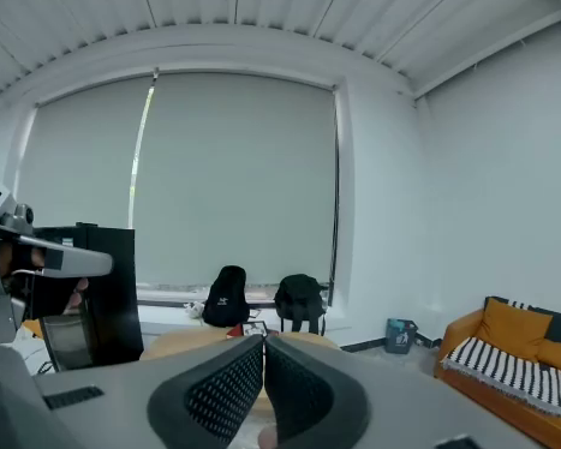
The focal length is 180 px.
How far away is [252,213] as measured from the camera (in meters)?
1.438

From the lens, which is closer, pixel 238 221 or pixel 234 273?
pixel 234 273

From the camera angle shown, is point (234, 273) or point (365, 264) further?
point (365, 264)

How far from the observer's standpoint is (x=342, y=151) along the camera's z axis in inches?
63.17

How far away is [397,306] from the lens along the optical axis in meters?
1.466

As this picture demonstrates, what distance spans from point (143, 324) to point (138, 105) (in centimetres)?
185.9

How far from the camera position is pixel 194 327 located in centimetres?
102.7

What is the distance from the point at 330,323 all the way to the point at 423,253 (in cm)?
118.1

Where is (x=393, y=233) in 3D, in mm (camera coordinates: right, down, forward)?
(995, 57, 1485)

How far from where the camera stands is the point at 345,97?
5.060 ft

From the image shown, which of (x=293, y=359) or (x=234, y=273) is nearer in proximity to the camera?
(x=293, y=359)

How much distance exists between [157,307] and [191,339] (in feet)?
2.255

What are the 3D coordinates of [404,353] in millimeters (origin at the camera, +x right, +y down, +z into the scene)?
(1159, 1122, 1240)

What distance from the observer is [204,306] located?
1141mm

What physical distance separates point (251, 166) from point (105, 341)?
1.529 m

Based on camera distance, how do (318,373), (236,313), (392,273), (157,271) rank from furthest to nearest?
1. (392,273)
2. (157,271)
3. (236,313)
4. (318,373)

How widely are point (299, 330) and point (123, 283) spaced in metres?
1.198

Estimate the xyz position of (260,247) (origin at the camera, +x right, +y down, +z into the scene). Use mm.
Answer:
(-162, 185, 1434)

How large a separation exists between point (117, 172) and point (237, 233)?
46.03 inches

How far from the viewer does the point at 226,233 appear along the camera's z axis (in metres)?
1.376

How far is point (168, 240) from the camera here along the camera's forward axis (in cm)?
125.9

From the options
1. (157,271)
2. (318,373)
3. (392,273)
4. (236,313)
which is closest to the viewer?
(318,373)

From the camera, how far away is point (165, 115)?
1.306 meters
